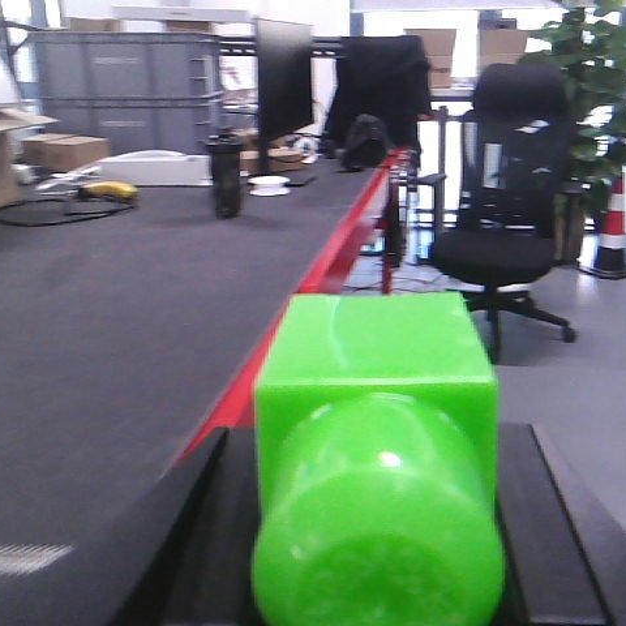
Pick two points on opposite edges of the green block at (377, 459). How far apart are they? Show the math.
Physical span ≈ 3.4 cm
Edge pixels: (257, 459), (496, 459)
Span in pixels = 496 - 257 = 239 px
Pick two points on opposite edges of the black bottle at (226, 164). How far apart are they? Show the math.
Physical span ≈ 19.4 cm
Edge pixels: (222, 132), (233, 217)
Span in pixels = √((233 - 222)² + (217 - 132)²) = 86 px
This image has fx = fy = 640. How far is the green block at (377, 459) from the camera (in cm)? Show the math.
Depth = focal length × physical span / span in pixels = 640 × 3.4 / 239 = 9.1 cm
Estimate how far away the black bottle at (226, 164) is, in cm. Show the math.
Depth = focal length × physical span / span in pixels = 640 × 19.4 / 86 = 144.4 cm
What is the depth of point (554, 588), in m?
0.08
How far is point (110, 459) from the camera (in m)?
0.58
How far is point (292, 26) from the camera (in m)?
1.82
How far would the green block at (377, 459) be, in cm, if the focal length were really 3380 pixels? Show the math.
Depth = focal length × physical span / span in pixels = 3380 × 3.4 / 239 = 48.1 cm
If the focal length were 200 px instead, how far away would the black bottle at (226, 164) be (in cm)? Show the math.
Depth = focal length × physical span / span in pixels = 200 × 19.4 / 86 = 45.1 cm
